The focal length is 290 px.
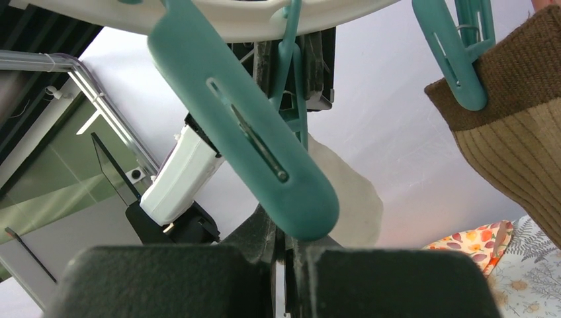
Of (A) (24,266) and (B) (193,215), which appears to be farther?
(A) (24,266)

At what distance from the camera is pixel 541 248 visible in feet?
1.548

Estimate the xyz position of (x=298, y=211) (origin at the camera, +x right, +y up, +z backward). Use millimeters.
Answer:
(3, -11, -65)

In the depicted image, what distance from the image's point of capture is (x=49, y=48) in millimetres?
1942

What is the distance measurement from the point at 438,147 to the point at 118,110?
0.810 metres

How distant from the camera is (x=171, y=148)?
774 mm

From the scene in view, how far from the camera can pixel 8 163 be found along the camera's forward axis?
106.57 inches

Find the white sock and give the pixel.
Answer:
(347,199)

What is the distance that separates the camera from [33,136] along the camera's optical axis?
255.0cm

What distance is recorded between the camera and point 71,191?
277.4 centimetres

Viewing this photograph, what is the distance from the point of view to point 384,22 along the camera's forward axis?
567mm

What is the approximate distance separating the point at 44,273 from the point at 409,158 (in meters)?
2.157

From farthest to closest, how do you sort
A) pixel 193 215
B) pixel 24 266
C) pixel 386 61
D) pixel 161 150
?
pixel 24 266
pixel 161 150
pixel 386 61
pixel 193 215

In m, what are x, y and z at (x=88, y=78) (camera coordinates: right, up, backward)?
(-0.518, 0.223, -0.753)

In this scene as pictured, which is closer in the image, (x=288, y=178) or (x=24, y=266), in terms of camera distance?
(x=288, y=178)

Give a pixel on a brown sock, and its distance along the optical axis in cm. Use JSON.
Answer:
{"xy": [509, 126], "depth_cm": 12.8}

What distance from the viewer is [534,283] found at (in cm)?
42.9

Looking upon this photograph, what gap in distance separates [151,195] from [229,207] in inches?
15.51

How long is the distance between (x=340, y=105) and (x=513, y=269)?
43.2cm
